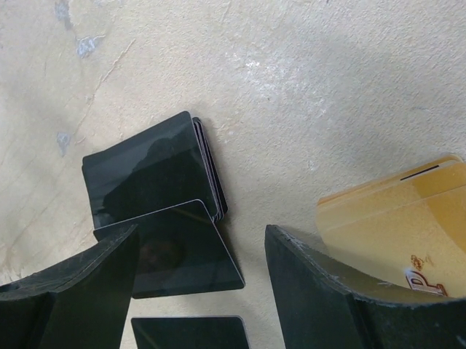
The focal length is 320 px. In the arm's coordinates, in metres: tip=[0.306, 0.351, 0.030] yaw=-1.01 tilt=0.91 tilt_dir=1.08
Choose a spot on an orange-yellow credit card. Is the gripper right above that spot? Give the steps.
Orange-yellow credit card: pixel (449, 177)
Going straight down, the gripper lands at: (213, 230)
Offset right in the picture ≈ 0.093 m
Offset up in the picture ≈ 0.029 m
Picture right, in the arm's axes = (cos(yaw), sin(yaw)) = (cos(-1.01), sin(-1.01)) = (0.532, -0.847)
Picture up, in the arm's axes = (-sin(yaw), cos(yaw)) = (0.847, 0.532)
Move = offset right · picture right + offset up · picture up = 0.093 · (0.532, -0.847) + 0.029 · (0.847, 0.532) = (0.074, -0.063) m
Goal = tip + move = (0.306, 0.351) + (0.074, -0.063) = (0.380, 0.288) m
Distance to move = √(0.074² + (-0.063)²) = 0.097 m
Lined up (within 0.02 m)? 0.097 ≥ 0.02, so no
